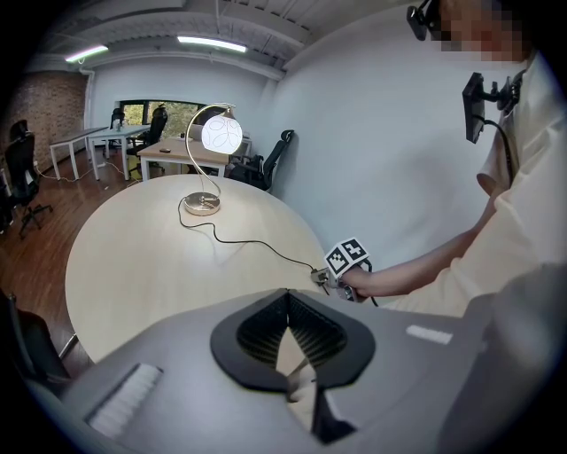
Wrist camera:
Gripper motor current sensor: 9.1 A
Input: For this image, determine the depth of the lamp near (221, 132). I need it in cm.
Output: 32.1 centimetres
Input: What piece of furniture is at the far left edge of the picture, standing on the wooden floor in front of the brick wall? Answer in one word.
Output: Chair
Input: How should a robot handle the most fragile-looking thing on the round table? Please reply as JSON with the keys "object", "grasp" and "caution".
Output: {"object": "table lamp", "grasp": "hold it gently by the base or the curved metal stem", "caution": "avoid squeezing the round shade and don't pull on the cord"}
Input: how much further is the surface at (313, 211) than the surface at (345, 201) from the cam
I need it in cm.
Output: 28.6 centimetres
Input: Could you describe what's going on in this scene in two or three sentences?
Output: A round, light wooden table stands in an office-like room with a wooden floor, desks and black chairs in the background. Someone in a cream top sits or stands at the right, with a hand near the table's edge and a black-and-white marker worn at the wrist. The dark jaws of a gripper show at the bottom of the view.
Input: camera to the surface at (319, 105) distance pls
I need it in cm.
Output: 106.9 centimetres
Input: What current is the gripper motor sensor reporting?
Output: 9.1 A
